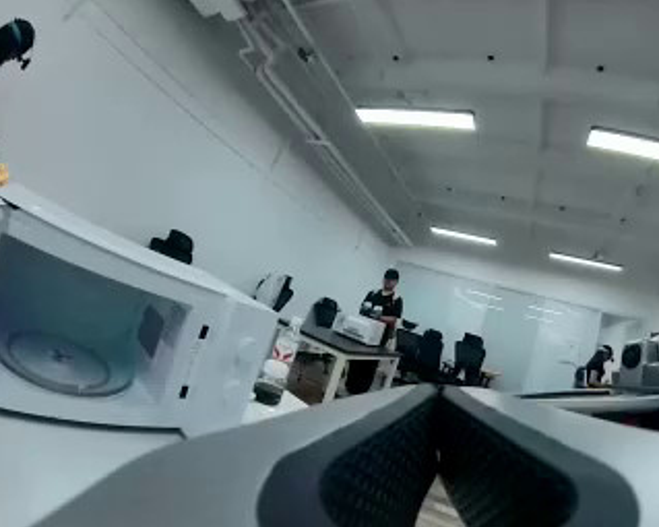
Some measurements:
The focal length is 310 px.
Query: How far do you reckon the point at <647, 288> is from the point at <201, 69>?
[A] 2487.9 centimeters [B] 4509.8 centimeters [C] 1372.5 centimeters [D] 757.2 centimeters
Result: [D] 757.2 centimeters
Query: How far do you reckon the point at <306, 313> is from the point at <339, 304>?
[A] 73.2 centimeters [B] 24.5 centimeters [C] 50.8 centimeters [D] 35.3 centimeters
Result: [A] 73.2 centimeters
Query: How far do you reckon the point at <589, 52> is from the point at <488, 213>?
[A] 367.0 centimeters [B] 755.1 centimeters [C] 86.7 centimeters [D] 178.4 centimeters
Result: [A] 367.0 centimeters
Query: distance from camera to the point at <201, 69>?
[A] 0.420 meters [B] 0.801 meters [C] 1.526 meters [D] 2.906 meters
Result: [D] 2.906 meters
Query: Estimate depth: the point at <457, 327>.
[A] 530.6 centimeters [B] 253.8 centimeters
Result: [A] 530.6 centimeters
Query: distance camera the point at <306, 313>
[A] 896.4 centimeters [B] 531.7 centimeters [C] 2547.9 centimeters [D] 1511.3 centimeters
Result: [B] 531.7 centimeters
